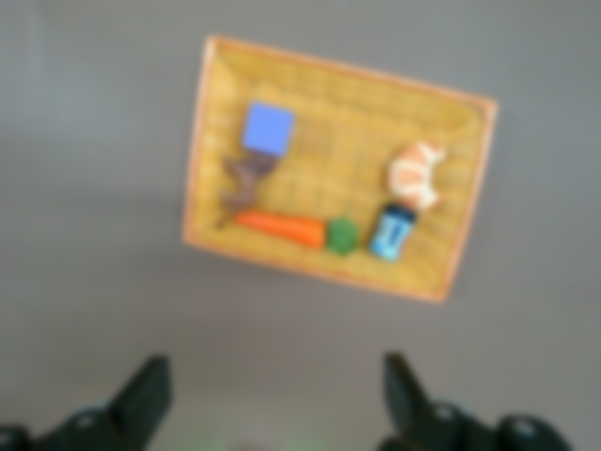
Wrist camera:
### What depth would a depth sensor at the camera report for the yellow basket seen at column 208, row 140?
Around 50.6 cm

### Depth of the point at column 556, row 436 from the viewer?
Around 9.3 cm

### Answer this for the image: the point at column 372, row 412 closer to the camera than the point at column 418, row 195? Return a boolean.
False

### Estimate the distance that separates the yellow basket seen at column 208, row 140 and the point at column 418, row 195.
Around 30.5 cm

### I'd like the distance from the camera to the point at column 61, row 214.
Around 58.4 cm

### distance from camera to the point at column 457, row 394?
Around 61.2 cm

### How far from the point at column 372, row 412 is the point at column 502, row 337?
Around 25.1 cm

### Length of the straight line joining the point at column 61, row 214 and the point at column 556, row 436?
Around 67.4 cm

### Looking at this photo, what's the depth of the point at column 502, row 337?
Around 59.2 cm

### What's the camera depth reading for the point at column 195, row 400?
Around 63.1 cm

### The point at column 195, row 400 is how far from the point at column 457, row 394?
Around 45.1 cm

